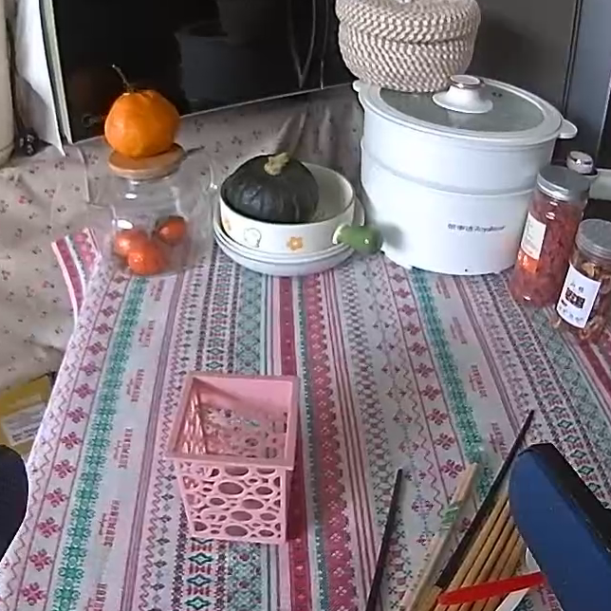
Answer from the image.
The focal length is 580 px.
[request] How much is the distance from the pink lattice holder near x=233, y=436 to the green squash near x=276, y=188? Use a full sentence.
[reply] In the real scene, the pink lattice holder near x=233, y=436 and the green squash near x=276, y=188 are separated by 0.299 metres, point to point.
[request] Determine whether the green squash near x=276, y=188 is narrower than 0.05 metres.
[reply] Nope.
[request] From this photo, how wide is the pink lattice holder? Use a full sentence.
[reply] The breadth of the pink lattice holder is about 0.078 metres.
